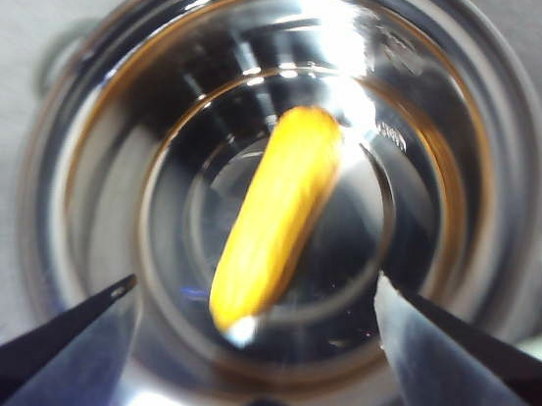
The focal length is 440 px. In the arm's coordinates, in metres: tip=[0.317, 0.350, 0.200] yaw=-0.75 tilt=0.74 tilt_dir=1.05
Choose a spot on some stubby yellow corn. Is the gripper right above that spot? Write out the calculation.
Stubby yellow corn: at (291, 187)
Where the gripper would land: (309, 327)
Offset right in the picture ≈ 0.000 m
Offset up in the picture ≈ 0.066 m
Picture right, in the arm's axes = (cos(yaw), sin(yaw)) = (cos(-0.75), sin(-0.75)) = (0.732, -0.682)
Picture up, in the arm's axes = (-sin(yaw), cos(yaw)) = (0.682, 0.732)
Move = offset right × picture right + offset up × picture up = 0.000 × (0.732, -0.682) + 0.066 × (0.682, 0.732) = (0.045, 0.048) m
Goal = tip + move = (0.317, 0.350) + (0.045, 0.048) = (0.362, 0.398) m
Length of the move = √(0.045² + 0.048²) = 0.066 m
Lined up (within 0.02 m)? 0.066 ≥ 0.02, so no
